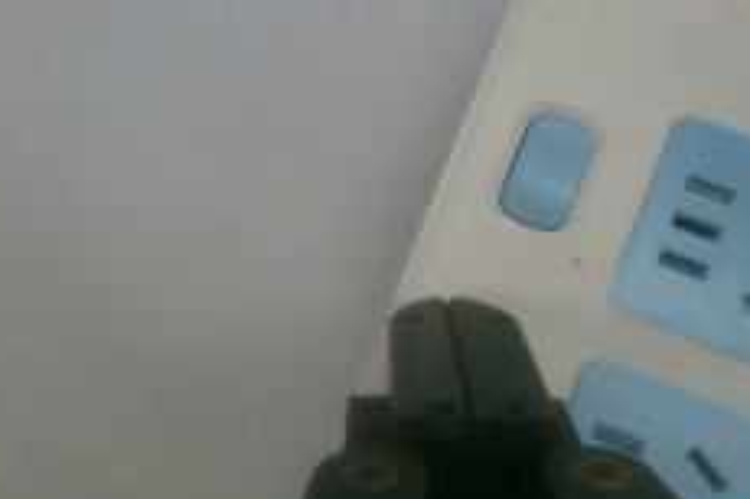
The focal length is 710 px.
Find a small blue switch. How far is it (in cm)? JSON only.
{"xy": [549, 164], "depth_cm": 11.5}
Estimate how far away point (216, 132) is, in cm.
14.6
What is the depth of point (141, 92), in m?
0.148
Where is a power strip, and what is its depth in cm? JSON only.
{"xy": [666, 210], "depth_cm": 11.3}
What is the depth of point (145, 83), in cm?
14.8
